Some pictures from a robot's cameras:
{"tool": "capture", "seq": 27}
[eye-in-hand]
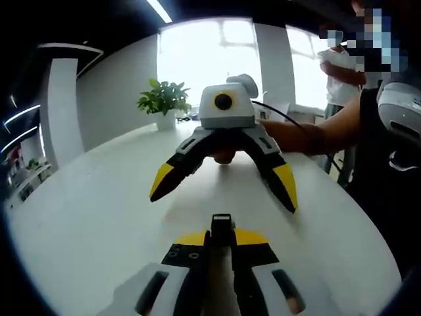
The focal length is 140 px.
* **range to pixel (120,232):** 131mm.
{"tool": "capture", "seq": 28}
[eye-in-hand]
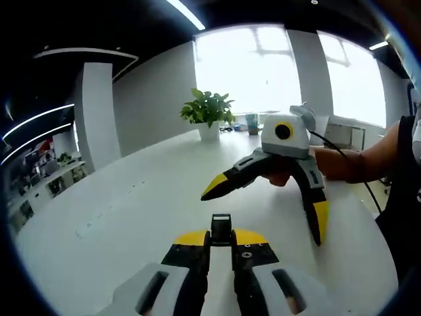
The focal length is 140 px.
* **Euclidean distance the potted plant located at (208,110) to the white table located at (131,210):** 708mm.
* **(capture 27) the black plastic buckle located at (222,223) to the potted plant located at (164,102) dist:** 825mm.
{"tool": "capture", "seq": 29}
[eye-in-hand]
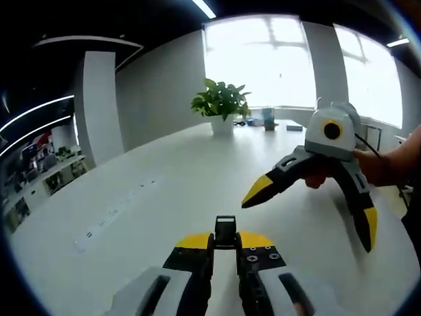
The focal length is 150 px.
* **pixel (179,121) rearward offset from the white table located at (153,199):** 2257mm.
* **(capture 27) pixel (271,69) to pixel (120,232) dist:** 2591mm.
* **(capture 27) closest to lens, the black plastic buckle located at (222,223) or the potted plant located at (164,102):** The black plastic buckle.
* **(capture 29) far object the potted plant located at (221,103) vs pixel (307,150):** The potted plant located at (221,103).
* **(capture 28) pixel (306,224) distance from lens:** 178mm.
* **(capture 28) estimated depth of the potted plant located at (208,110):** 805mm.
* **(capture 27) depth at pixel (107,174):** 294mm.
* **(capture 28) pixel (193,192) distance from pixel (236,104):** 2175mm.
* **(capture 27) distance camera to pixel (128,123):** 2157mm.
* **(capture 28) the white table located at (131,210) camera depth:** 266mm.
